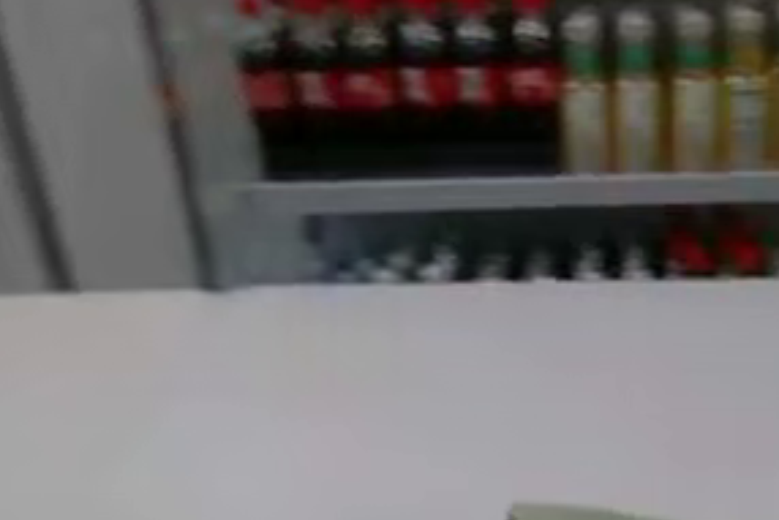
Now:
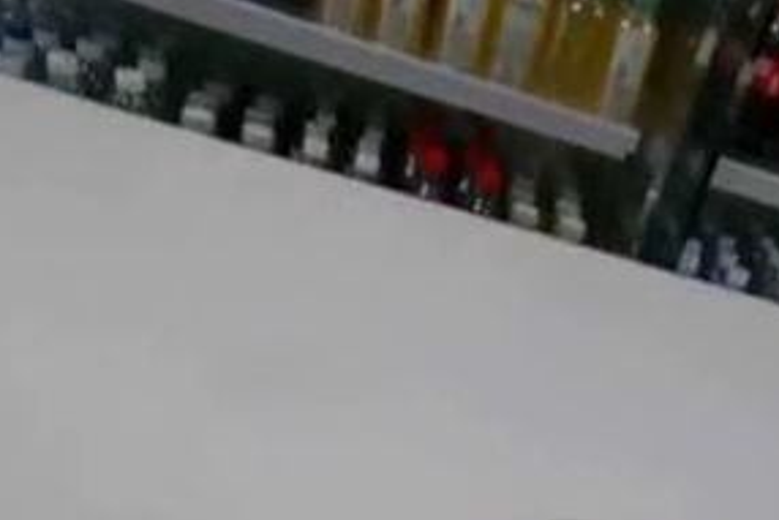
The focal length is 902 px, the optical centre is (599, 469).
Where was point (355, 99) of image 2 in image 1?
[613, 229]
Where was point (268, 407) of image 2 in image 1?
[707, 476]
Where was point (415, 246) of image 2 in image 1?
[756, 321]
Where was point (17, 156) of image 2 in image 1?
[441, 341]
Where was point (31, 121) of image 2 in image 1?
[436, 313]
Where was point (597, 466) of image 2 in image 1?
out of view
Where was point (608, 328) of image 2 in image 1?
out of view
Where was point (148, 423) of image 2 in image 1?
[626, 508]
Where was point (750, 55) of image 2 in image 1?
out of view
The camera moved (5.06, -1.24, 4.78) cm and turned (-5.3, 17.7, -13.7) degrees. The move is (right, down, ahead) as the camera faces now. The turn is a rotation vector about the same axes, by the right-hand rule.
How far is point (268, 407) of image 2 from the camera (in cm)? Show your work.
Same point in image 1: (707, 476)
Lens distortion: small
With the camera's turn undone = (707, 476) rotated by (5.3, -17.7, 13.7) degrees = (434, 384)
Parallax in x = 434 − 268 = 166 px
Pixels from centre = 434 − 599 = -165 px
Depth = (focal length × move right − pixels from centre × move ahead) ÷ parallax = (902 × 5.06 − (-165) × 4.78) ÷ 166 = (4564.12 − (-788.7)) ÷ 166 = 5352.82 ÷ 166 = 32.2 cm
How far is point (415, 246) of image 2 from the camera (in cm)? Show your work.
Same point in image 1: (756, 321)
Lens distortion: small
With the camera's turn undone = (756, 321) rotated by (5.3, -17.7, 13.7) degrees = (519, 245)
Parallax in x = 519 − 415 = 104 px
Pixels from centre = 519 − 599 = -80 px
Depth = (focal length × move right − pixels from centre × move ahead) ÷ parallax = (902 × 5.06 − (-80) × 4.78) ÷ 104 = (4564.12 − (-382.4)) ÷ 104 = 4946.52 ÷ 104 = 47.6 cm
